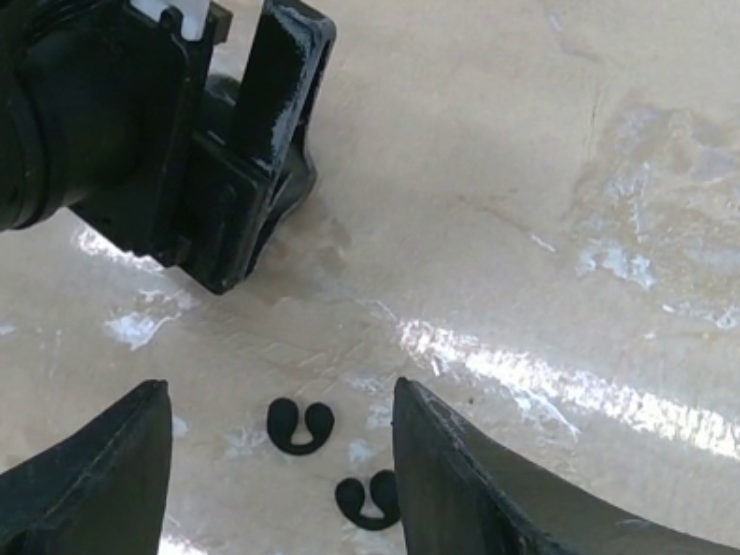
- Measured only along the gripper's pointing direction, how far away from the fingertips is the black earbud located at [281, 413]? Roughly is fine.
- Roughly 0.08 metres.
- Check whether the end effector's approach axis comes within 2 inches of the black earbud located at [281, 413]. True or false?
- False.
